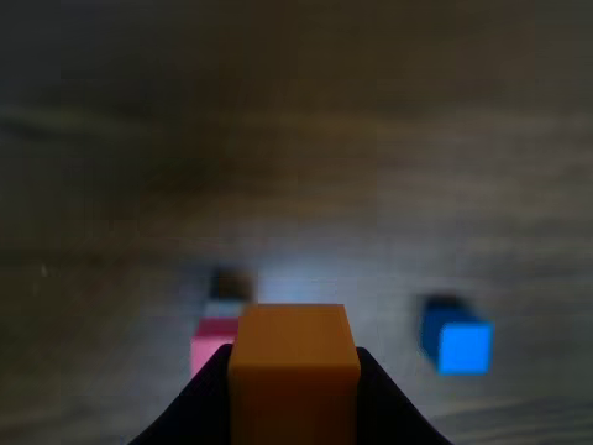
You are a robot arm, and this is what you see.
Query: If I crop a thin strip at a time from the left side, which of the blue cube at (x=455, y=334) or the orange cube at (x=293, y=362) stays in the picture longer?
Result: the blue cube
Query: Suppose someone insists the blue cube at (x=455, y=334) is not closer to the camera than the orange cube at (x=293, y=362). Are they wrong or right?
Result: right
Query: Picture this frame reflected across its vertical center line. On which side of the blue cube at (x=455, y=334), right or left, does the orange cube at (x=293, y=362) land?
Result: right
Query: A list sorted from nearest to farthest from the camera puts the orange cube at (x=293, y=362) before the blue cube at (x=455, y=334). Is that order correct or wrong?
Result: correct
